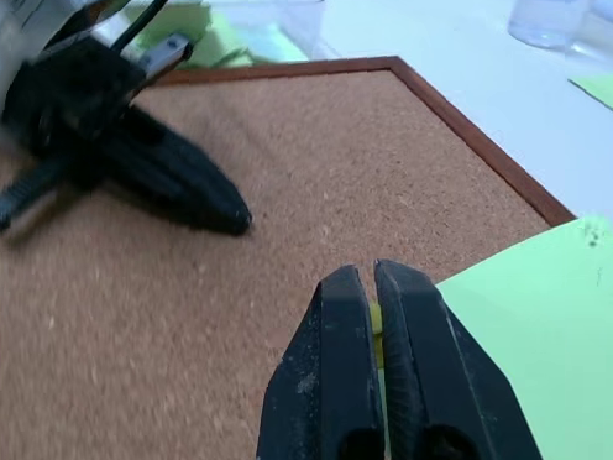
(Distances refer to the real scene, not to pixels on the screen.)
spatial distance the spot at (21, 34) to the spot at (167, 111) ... 11.4 centimetres.
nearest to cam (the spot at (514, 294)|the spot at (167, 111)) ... The spot at (514, 294).
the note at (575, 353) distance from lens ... 11.4 centimetres.
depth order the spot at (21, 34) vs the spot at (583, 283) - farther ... The spot at (21, 34).
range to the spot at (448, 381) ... 6.3 centimetres.
